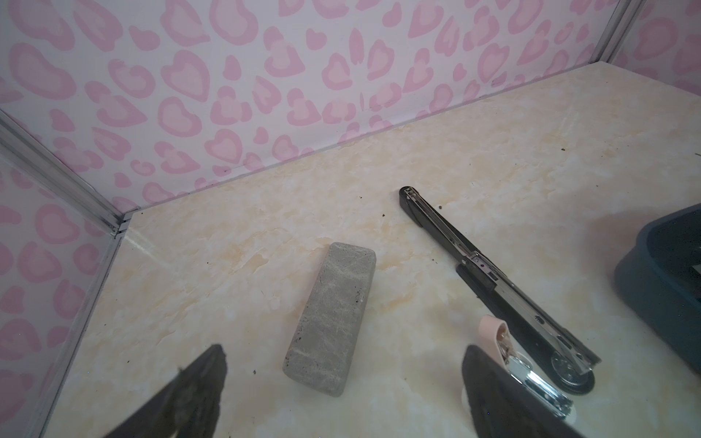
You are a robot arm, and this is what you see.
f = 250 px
### Measuring how far the stapler is from the block near (x=333, y=315), with the tape's end hooked on the stapler, which way does the tape run across the photo: left or right?
Left

### Where should a robot be, right or left of the stapler, to push it away from the side edge of the picture it's nearest?
Right

